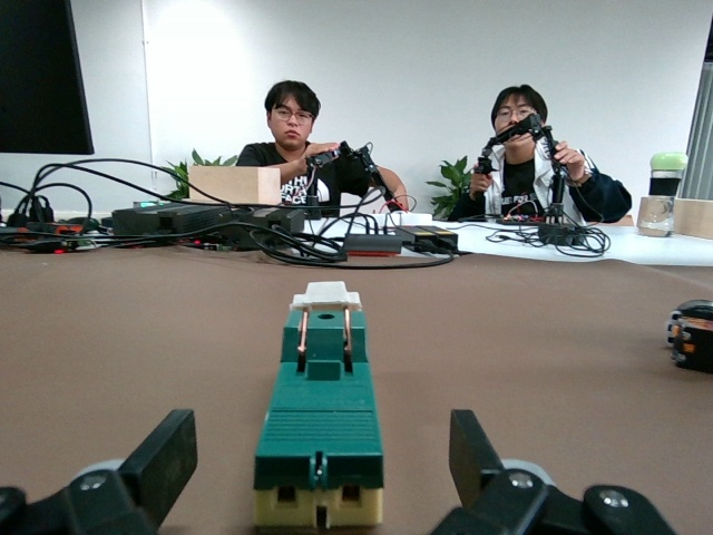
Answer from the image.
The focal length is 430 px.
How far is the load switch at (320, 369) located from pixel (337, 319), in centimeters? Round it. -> They're about 4 cm apart.
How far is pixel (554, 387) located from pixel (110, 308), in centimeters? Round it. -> They're about 36 cm apart.
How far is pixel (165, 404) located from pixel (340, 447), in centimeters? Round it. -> They're about 13 cm apart.
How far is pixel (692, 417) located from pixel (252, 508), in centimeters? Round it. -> They're about 23 cm apart.
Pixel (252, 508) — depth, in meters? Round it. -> The camera is 0.16 m from pixel (252, 508).
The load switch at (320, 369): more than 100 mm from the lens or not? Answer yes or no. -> yes
